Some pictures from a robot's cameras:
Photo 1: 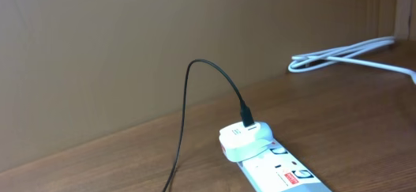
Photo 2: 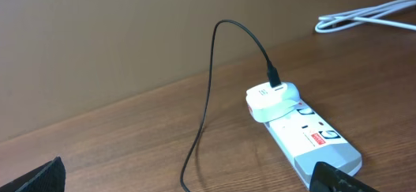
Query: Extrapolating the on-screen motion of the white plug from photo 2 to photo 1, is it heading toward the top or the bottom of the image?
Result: the bottom
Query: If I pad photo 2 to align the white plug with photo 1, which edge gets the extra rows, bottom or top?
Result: top
